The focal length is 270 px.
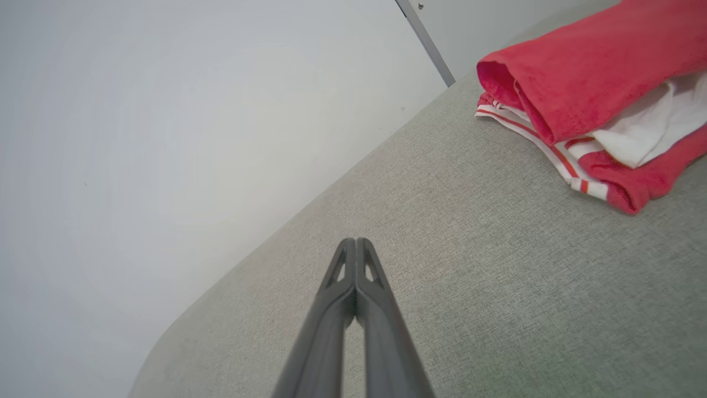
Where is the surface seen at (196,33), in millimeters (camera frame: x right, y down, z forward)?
(-283, -298, 489)

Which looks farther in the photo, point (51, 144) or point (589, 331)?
point (51, 144)

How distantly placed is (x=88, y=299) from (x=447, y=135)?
3.157ft

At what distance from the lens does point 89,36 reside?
0.454m

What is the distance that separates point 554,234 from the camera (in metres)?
0.166

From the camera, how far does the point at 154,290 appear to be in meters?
0.674

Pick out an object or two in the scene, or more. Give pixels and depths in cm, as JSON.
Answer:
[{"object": "garment", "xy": [586, 83], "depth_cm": 16.9}]

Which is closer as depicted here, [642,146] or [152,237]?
[642,146]

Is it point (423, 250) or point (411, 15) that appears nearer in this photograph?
point (423, 250)

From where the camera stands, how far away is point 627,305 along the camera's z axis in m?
0.125

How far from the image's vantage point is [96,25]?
0.447 metres

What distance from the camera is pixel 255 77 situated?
21.25 inches

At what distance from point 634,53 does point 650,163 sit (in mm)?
66

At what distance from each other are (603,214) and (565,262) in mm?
36

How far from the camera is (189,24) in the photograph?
1.569ft

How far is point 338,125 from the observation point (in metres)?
0.602

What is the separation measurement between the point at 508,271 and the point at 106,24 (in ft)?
2.249

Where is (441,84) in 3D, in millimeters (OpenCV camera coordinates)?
(189, -241, 580)
